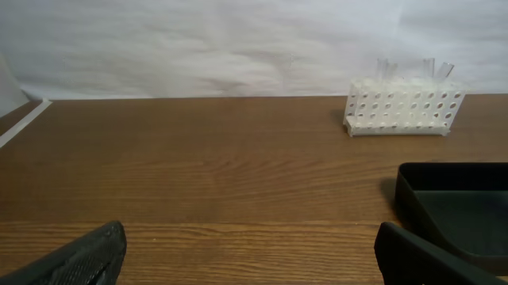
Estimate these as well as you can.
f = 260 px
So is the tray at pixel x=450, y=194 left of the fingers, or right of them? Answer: right
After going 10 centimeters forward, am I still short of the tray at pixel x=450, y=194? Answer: Yep
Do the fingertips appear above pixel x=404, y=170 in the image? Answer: Nope
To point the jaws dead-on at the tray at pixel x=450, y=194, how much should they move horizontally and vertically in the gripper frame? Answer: Right 25.4 centimeters / down 13.8 centimeters
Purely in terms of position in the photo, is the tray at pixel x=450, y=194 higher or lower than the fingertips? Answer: Higher
